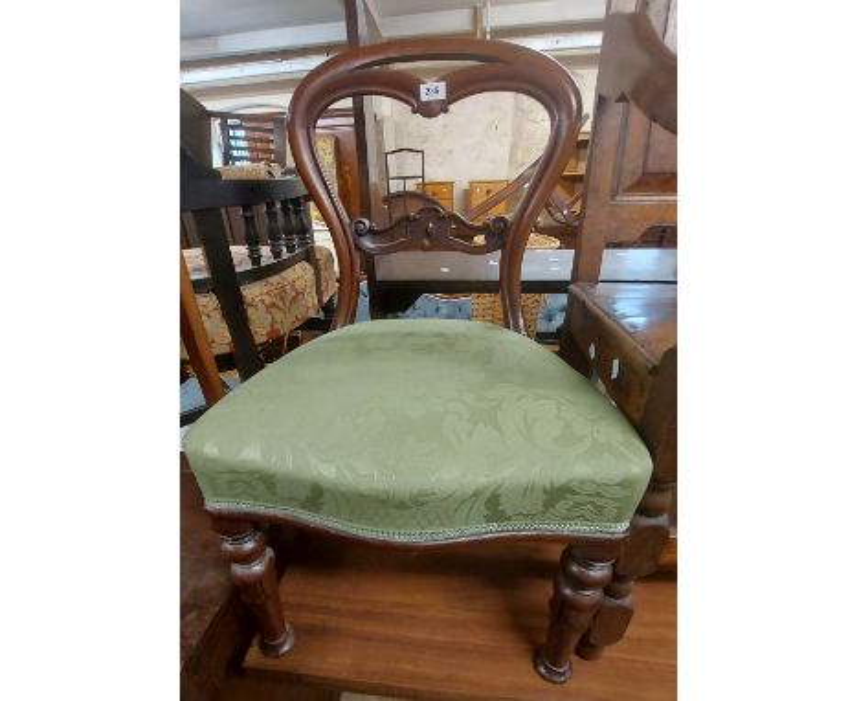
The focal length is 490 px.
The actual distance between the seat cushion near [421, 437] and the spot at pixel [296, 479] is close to 5.0 in.
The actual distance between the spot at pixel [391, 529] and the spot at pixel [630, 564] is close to 10.2 in.
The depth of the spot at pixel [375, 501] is 18.3 in.
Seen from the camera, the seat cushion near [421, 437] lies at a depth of 18.2 in.
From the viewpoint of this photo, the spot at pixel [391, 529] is 19.2 in away.
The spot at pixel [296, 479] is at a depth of 18.6 in.
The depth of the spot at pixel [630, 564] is 20.5 in.
